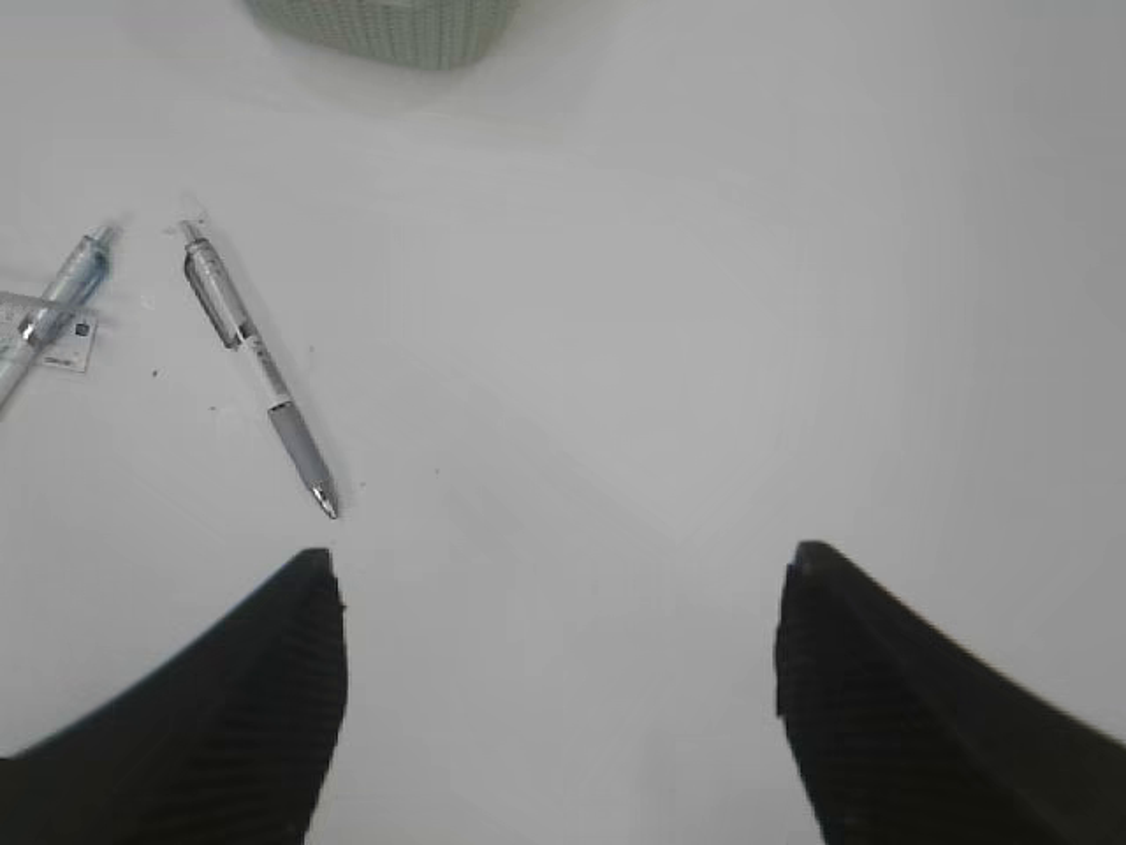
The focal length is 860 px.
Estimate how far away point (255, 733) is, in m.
0.088
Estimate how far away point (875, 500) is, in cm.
42.1
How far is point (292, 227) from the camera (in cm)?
40.5
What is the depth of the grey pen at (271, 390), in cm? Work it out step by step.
Physical span ≈ 14.9 cm
Edge pixels: (179, 225), (337, 509)
Span in the image = √((337 - 179)² + (509 - 225)²) = 325 px
Depth = focal length × physical span / span in the image = 860 × 14.9 / 325 = 39.4 cm
